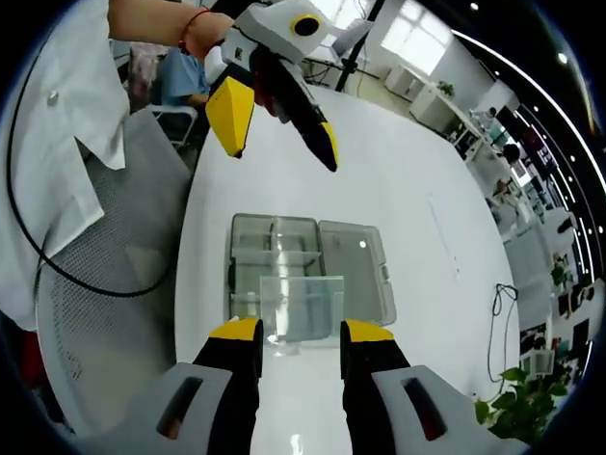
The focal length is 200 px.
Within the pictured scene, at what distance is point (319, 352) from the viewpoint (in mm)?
239

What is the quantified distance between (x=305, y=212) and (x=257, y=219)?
10.1 centimetres

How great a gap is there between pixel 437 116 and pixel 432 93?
46.3cm

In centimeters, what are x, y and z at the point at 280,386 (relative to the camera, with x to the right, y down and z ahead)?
(-2.8, 20.4, 20.3)

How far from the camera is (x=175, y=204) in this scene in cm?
26.9

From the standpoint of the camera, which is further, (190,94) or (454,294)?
(190,94)

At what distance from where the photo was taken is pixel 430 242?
40.7 cm

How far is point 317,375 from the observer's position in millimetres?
222

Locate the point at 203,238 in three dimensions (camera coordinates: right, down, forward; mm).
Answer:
(-142, 16, 268)

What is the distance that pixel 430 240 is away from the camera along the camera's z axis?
0.411 metres

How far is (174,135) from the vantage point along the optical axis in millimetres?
773

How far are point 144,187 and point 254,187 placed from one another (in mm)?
181

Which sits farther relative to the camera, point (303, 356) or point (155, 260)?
point (303, 356)

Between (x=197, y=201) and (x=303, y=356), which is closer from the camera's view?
(x=303, y=356)

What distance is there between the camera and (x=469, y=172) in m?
0.798

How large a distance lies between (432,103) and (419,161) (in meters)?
3.384

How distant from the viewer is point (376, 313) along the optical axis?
0.871 ft
